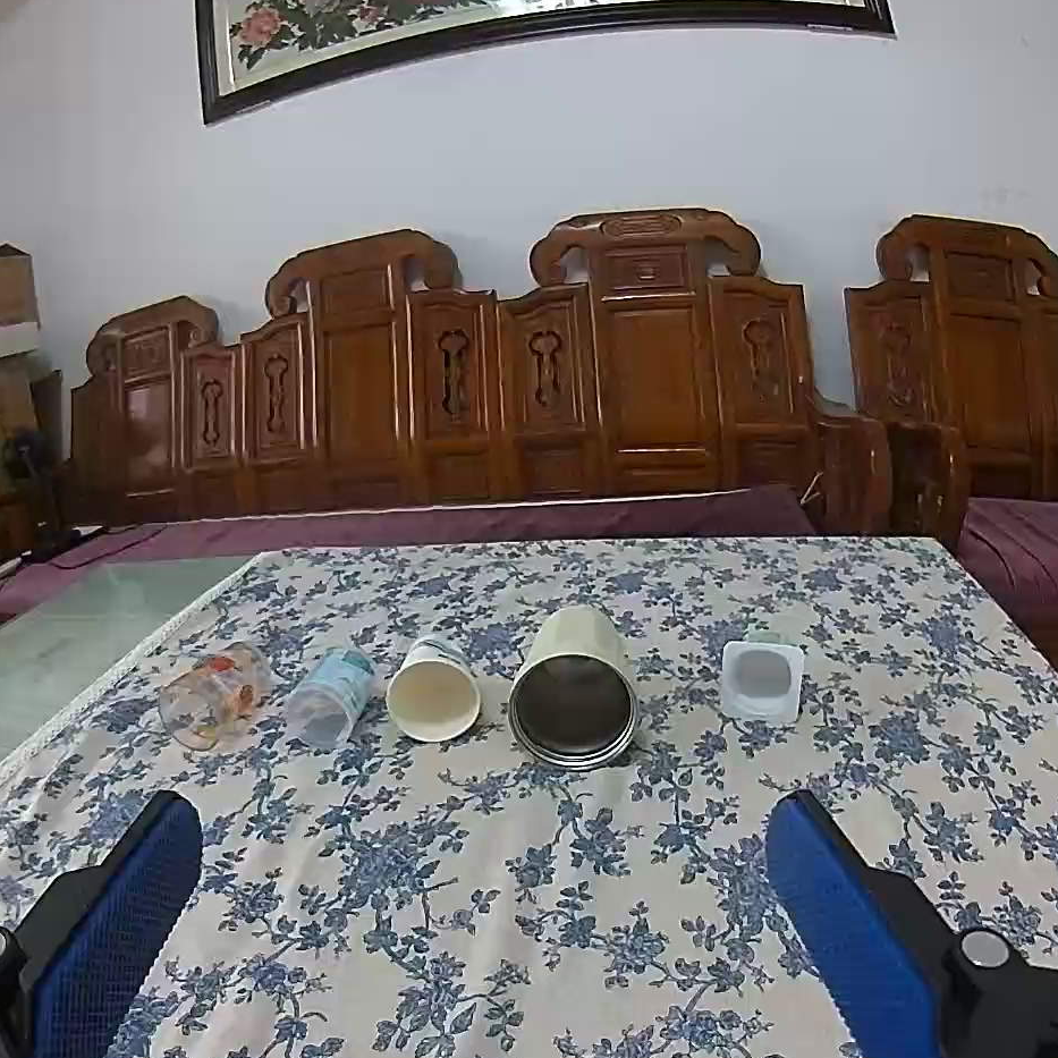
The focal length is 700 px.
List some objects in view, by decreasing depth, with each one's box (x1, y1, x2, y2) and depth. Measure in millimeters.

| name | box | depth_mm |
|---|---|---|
| carved wooden sofa | [68, 209, 890, 533] | 1448 |
| clear plastic cup | [161, 643, 271, 751] | 561 |
| clear plastic cup | [285, 648, 374, 751] | 559 |
| white paper cup | [386, 635, 481, 742] | 538 |
| white paper cup | [508, 606, 638, 770] | 491 |

